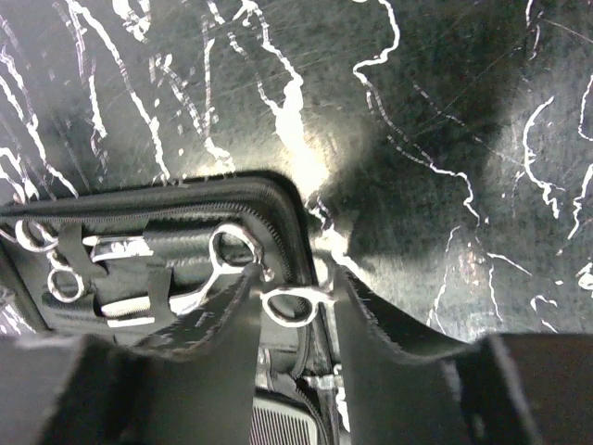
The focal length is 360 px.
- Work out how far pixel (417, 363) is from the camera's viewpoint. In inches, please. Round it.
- ~2 inches
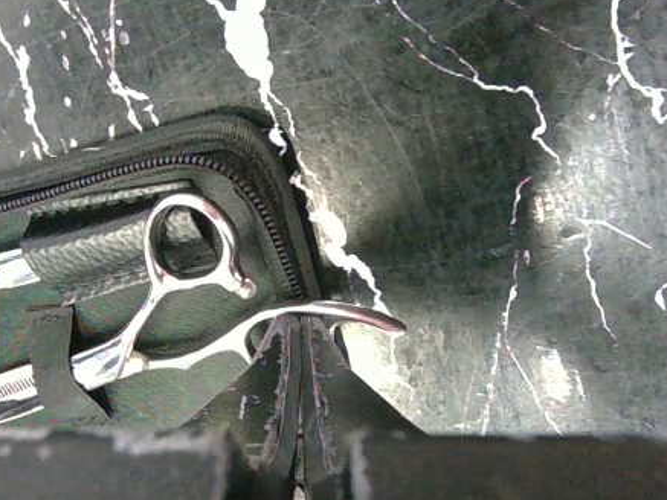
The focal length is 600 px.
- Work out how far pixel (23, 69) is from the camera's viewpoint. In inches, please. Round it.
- ~6 inches
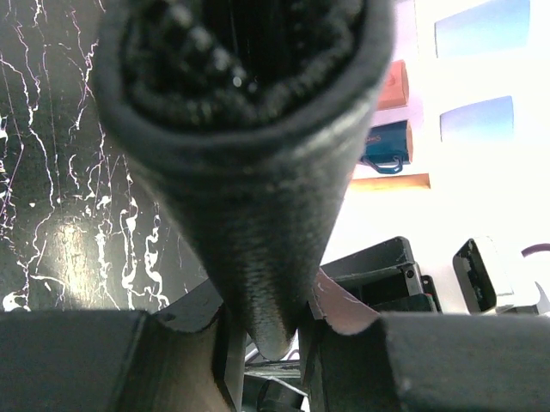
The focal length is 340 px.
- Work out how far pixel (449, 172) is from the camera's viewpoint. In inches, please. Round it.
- ~27 inches
